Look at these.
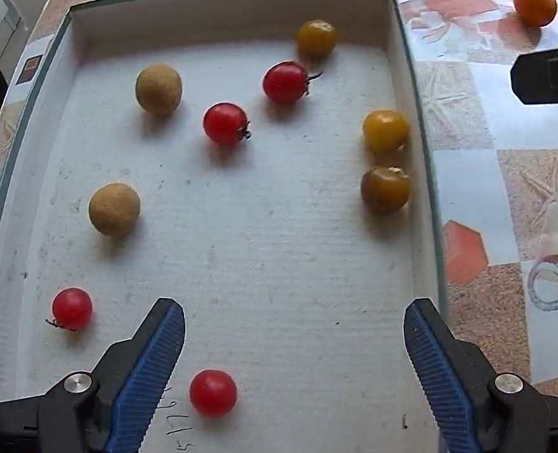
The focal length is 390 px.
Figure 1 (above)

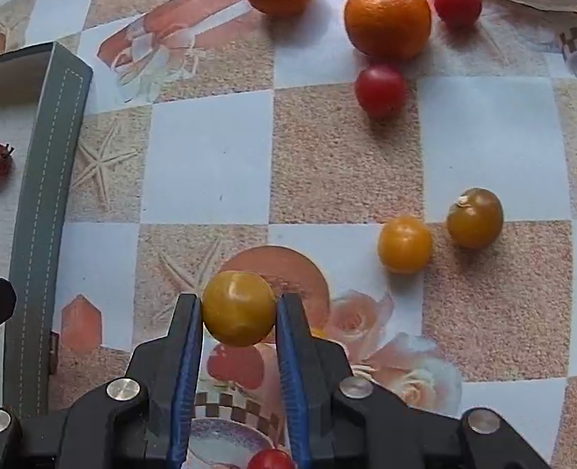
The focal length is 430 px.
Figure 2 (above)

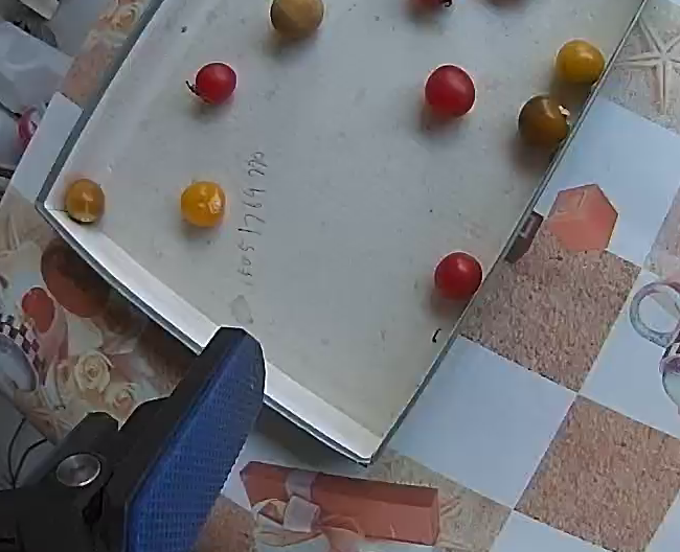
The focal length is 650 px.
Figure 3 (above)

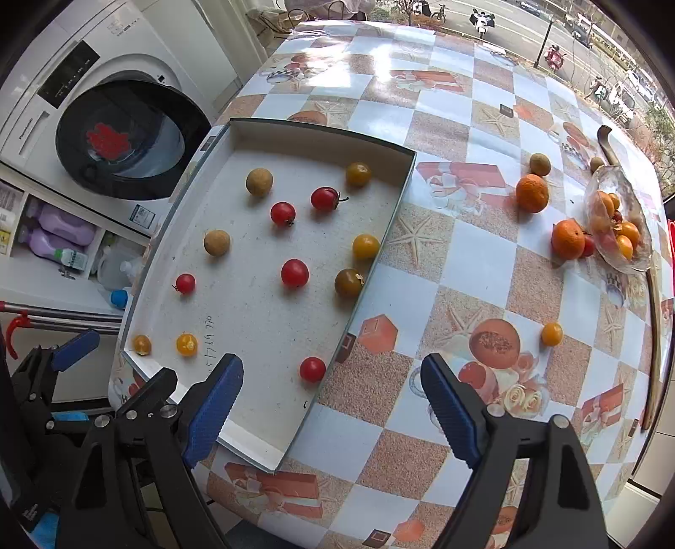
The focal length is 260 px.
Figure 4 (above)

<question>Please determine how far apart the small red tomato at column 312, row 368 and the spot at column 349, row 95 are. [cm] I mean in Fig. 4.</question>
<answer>30.6 cm</answer>
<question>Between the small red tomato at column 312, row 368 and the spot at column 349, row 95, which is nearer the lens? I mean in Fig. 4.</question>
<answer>the small red tomato at column 312, row 368</answer>
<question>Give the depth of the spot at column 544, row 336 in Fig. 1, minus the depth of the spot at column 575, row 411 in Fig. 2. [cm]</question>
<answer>2.1 cm</answer>
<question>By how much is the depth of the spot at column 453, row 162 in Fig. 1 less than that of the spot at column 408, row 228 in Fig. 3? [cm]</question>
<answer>9.7 cm</answer>
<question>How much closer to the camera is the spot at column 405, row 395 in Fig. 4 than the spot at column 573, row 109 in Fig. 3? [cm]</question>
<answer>7.9 cm</answer>
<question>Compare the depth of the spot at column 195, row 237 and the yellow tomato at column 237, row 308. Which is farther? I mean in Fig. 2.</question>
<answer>the spot at column 195, row 237</answer>
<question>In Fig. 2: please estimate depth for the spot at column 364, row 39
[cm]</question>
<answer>16.0 cm</answer>
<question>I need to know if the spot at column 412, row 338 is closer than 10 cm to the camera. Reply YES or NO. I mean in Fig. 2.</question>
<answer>NO</answer>
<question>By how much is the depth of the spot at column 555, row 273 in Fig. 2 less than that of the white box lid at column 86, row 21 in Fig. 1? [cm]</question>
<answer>6.4 cm</answer>
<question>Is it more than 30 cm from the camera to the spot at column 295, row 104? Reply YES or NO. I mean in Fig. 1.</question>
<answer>NO</answer>
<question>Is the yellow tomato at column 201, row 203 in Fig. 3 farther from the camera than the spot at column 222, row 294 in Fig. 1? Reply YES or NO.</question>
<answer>YES</answer>
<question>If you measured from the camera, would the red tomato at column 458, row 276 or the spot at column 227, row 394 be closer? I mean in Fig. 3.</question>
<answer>the spot at column 227, row 394</answer>
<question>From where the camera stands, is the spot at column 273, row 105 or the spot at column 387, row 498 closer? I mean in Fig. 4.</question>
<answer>the spot at column 387, row 498</answer>
